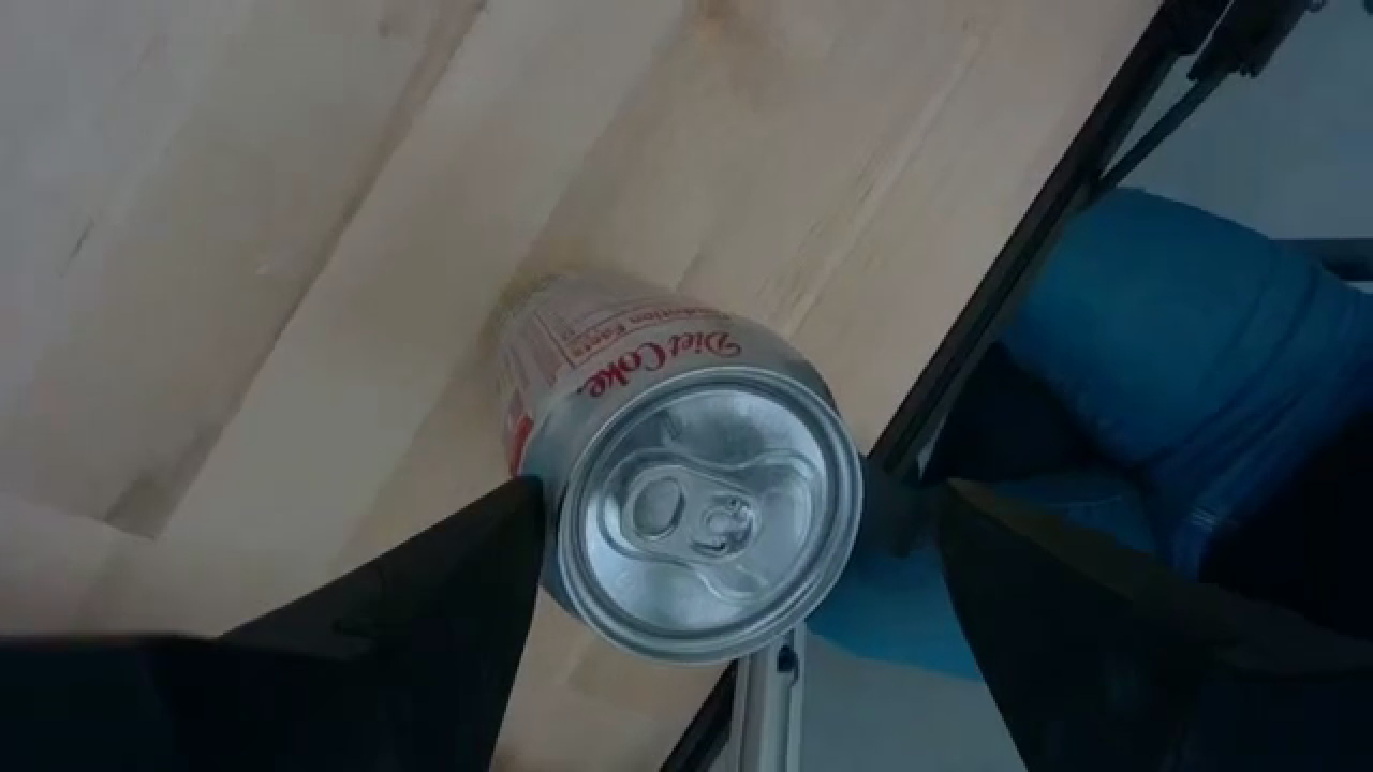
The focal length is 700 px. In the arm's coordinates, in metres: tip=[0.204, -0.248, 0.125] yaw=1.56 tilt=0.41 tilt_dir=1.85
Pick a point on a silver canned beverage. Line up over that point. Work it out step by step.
Silver canned beverage: pixel (674, 427)
Where the gripper would land: (731, 495)
Offset right in the picture ≈ -0.010 m
Offset up in the picture ≈ 0.012 m
Picture right, in the arm's axes = (cos(yaw), sin(yaw)) = (cos(1.56), sin(1.56)) = (0.011, 1.000)
Picture up, in the arm's axes = (-sin(yaw), cos(yaw)) = (-1.000, 0.011)
Move = offset right · picture right + offset up · picture up = -0.010 · (0.011, 1.000) + 0.012 · (-1.000, 0.011) = (-0.012, -0.010) m
Goal = tip + move = (0.204, -0.248) + (-0.012, -0.010) = (0.192, -0.258) m
Distance to move = √((-0.012)² + (-0.010)²) = 0.016 m
Lined up before the move (within 0.02 m)? 0.016 < 0.02, so yes
